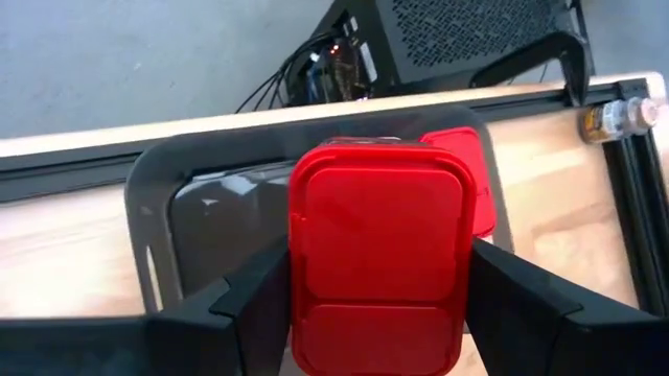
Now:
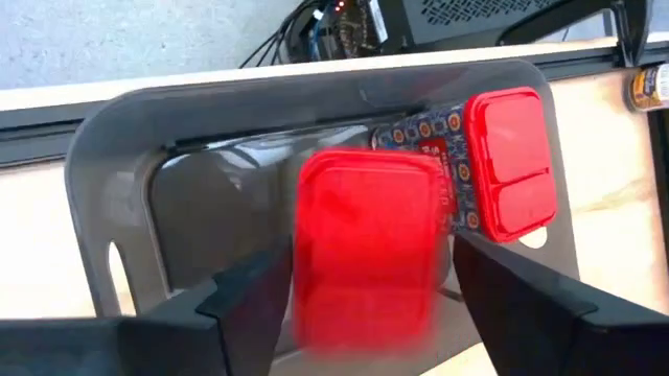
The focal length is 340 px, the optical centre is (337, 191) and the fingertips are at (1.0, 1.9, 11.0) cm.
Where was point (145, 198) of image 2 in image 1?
[166, 217]
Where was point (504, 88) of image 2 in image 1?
[448, 128]
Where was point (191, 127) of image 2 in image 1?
[207, 160]
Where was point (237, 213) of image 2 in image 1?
[240, 229]
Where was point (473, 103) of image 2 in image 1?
[421, 140]
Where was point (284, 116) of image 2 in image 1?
[279, 151]
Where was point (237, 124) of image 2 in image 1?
[242, 157]
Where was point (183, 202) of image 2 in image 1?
[196, 220]
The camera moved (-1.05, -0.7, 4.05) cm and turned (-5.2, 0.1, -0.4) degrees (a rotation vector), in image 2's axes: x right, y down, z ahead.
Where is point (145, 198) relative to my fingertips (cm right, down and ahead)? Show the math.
Same point in image 1: (166, 217)
Lens distortion: small
Corrected for the turn = (166, 217) rotated by (5.2, -0.1, 0.4) degrees = (166, 185)
Shift in x = 166 - 145 = 21 px
Pixels from centre = 166 - 337 = -171 px
Depth = (focal length * move right - pixels from centre * move ahead) / shift = (340 * (-1.05) - (-171) * 4.05) / 21 = (-357 - (-692.55)) / 21 = 335.55 / 21 = 16.0 cm
Right of the camera = (x - centre x) * depth / focal length = (145 - 337) * 16.0 / 340 = -9.0 cm
Down from the camera = (y - centre y) * depth / focal length = (198 - 191) * 16.0 / 340 = 0.3 cm
From the fingertips = (right, down, depth) - fingertips = (-9.0, 0.3, 16.0) - (1.0, 1.9, 11.0) = (-10.0, -1.6, 5.0) cm
Is that point where the fingertips would close? no
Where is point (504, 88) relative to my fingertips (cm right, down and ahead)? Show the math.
Same point in image 1: (448, 128)
Lens distortion: small
Corrected for the turn = (448, 128) rotated by (5.2, -0.1, 0.4) degrees = (450, 96)
Shift in x = 450 - 504 = -54 px
Pixels from centre = 450 - 337 = 113 px
Depth = (focal length * move right - pixels from centre * move ahead) / shift = (340 * (-1.05) - 113 * 4.05) / (-54) = (-357 - 457.65) / (-54) = -814.65 / (-54) = 15.1 cm
Right of the camera = (x - centre x) * depth / focal length = (504 - 337) * 15.1 / 340 = 7.4 cm
Down from the camera = (y - centre y) * depth / focal length = (88 - 191) * 15.1 / 340 = -4.6 cm
From the fingertips = (right, down, depth) - fingertips = (7.4, -4.6, 15.1) - (1.0, 1.9, 11.0) = (6.4, -6.5, 4.1) cm
Is that point where the fingertips would close? no
